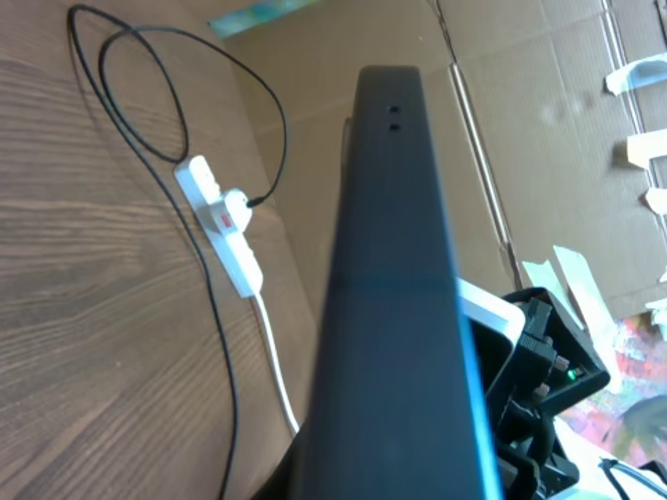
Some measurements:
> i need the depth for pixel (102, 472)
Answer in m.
0.331 m.
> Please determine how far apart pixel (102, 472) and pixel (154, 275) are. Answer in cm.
19.4 cm.
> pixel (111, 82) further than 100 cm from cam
No.
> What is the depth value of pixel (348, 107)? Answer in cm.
93.9 cm.
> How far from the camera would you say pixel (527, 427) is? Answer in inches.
11.4 in.
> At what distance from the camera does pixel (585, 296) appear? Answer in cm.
89.5 cm.
